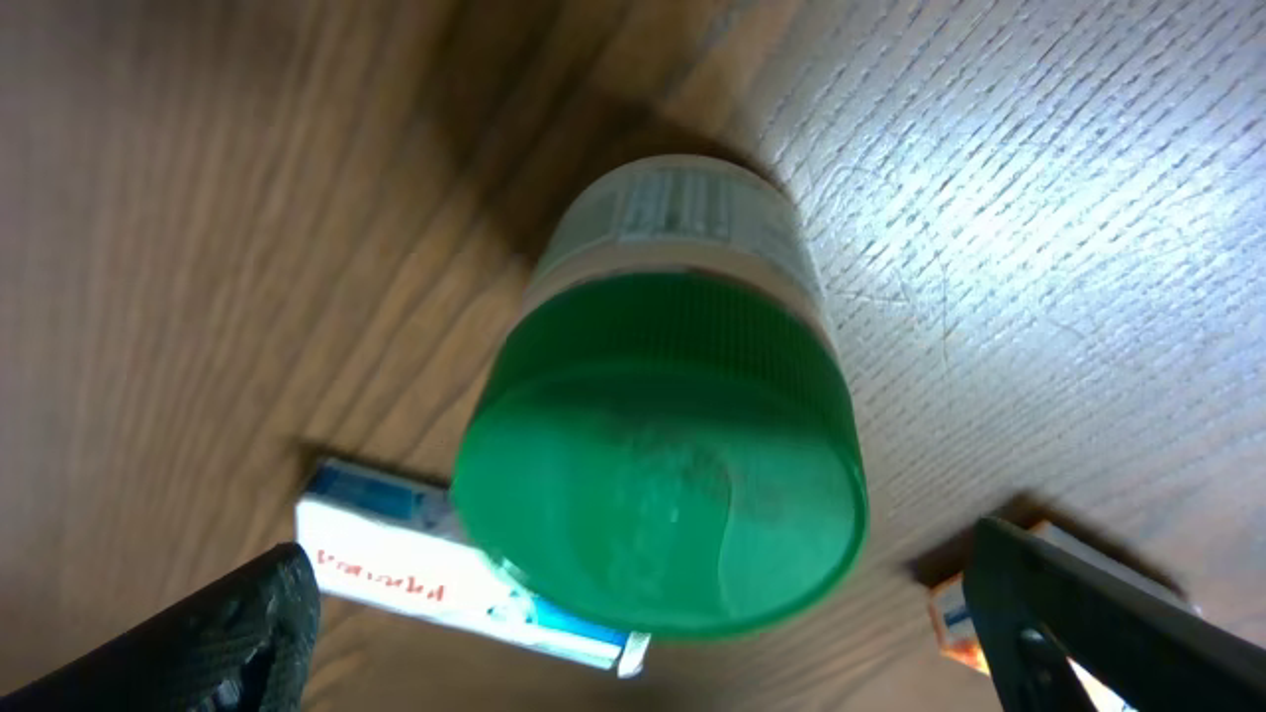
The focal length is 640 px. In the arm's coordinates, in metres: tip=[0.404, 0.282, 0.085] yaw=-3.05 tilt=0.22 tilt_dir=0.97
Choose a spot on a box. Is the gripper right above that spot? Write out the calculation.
Box: pixel (392, 556)
Spot straight below the gripper: (637, 526)
Offset right in the image ≈ -0.091 m
Offset up in the image ≈ -0.099 m
Image right, in the arm's axes = (cos(yaw), sin(yaw)) = (cos(-3.05), sin(-3.05)) = (-0.996, -0.091)
Image up, in the arm's axes = (-sin(yaw), cos(yaw)) = (0.091, -0.996)
Move = offset right × image right + offset up × image up = -0.091 × (-0.996, -0.091) + (-0.099) × (0.091, -0.996) = (0.082, 0.107) m
Goal = tip + move = (0.404, 0.282) + (0.082, 0.107) = (0.486, 0.389) m
Length of the move = √(0.082² + 0.107²) = 0.135 m
Lined up (within 0.02 m)? 0.135 ≥ 0.02, so no
